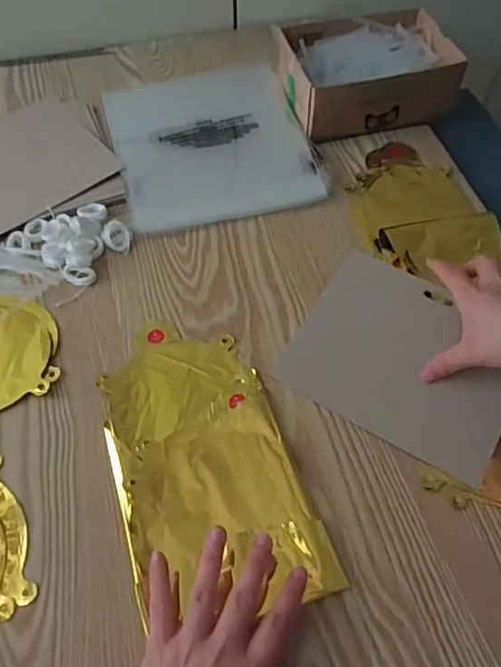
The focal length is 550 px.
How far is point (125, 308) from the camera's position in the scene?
1.716ft

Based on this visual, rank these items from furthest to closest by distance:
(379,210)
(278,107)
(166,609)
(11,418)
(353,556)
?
(278,107) > (379,210) > (11,418) > (353,556) > (166,609)

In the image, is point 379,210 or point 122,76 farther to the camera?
point 122,76

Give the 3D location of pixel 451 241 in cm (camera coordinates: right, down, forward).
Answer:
(20.4, -9.3, 56.5)

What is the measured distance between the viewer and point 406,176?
0.621m

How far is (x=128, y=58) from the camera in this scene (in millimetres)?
740

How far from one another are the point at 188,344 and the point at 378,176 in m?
0.298

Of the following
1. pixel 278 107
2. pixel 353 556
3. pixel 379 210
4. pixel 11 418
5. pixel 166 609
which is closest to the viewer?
pixel 166 609

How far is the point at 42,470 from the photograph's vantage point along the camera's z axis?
1.444 ft

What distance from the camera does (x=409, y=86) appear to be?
2.070ft

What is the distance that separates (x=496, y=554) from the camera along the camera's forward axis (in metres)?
0.411

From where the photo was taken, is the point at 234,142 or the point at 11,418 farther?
the point at 234,142

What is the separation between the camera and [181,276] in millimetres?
544

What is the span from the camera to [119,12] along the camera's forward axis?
2.294ft

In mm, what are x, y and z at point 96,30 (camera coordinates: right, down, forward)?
(-199, -391, 715)

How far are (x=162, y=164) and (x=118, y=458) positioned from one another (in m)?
0.338

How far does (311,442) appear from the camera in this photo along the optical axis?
45.4 cm

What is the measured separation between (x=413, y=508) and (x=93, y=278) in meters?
0.355

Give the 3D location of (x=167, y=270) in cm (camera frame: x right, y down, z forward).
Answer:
(-8.2, -6.2, 54.6)

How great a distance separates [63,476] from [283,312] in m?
0.241

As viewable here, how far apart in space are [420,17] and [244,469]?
594mm

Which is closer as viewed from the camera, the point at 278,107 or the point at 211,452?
the point at 211,452

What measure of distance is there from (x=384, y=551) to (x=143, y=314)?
291mm
